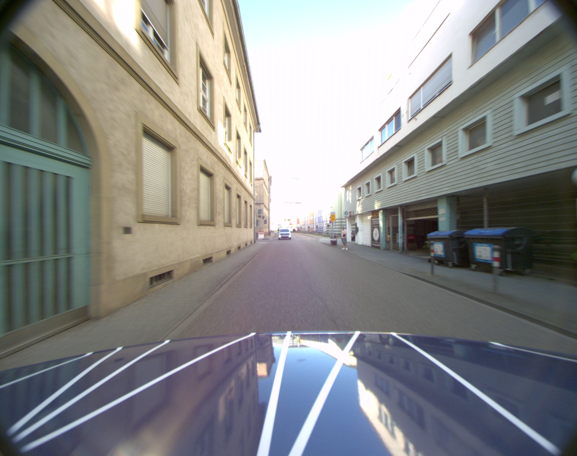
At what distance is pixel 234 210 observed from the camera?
41.2 feet

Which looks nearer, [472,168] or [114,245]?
[114,245]

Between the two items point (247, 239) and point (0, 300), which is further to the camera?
point (247, 239)

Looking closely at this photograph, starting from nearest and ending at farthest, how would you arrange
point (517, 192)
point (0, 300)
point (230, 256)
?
point (0, 300), point (517, 192), point (230, 256)

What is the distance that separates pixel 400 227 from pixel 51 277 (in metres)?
14.4

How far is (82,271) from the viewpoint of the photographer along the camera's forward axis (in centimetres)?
346

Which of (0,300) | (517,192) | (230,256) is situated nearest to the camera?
(0,300)

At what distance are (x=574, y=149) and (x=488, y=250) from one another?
2974mm

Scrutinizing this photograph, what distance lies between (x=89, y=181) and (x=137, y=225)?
122 cm

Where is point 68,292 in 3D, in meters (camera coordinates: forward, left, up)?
(3.26, 3.57, -1.01)

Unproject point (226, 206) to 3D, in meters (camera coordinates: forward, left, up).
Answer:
(11.45, 3.55, 1.32)

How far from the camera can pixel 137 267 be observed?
14.6ft

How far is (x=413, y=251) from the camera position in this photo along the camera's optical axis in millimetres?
14415

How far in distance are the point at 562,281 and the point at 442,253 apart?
313cm

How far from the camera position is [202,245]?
25.2 feet

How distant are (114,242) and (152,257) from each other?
1.15 m

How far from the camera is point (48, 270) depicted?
9.86ft

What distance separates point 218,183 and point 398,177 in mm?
10310

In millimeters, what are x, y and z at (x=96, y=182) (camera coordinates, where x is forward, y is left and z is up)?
(3510, 3343, 822)

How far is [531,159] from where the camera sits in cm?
561

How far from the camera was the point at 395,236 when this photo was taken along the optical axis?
1354cm

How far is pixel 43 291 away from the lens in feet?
10.9

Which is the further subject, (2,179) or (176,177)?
(176,177)
